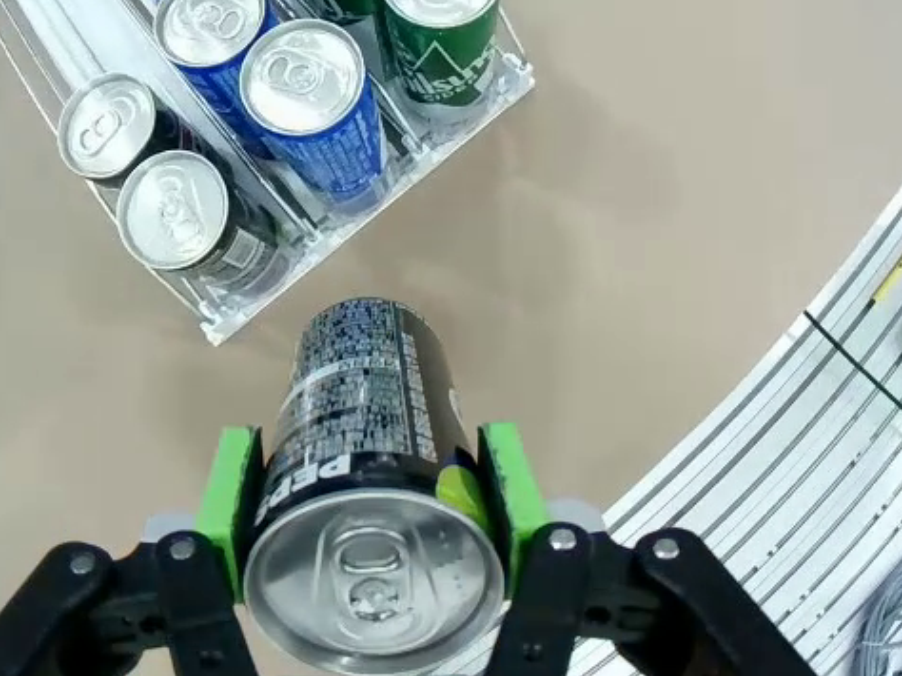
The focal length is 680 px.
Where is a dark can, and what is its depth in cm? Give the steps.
Location: (187, 221)
Endpoints: (164, 270), (237, 191)
Size in the image = √((237 - 164)² + (270 - 191)²) = 108 px
Real size ≈ 4.6 cm
Distance = focal length × real size / size in the image = 680 × 4.6 / 108 = 29.0 cm
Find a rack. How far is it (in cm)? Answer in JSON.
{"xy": [59, 0], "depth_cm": 45.8}
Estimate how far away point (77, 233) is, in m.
0.425
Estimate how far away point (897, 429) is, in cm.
45.7
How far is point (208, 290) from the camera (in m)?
0.381
